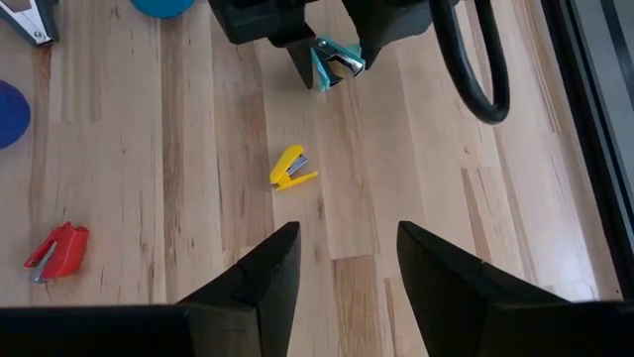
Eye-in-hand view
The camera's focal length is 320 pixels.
Carrying the yellow stapler to the blue tape roll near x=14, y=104 means a horizontal move to the left in the frame.
The yellow stapler is the target; the vertical direction the blue tape roll needs to travel in the image is down.
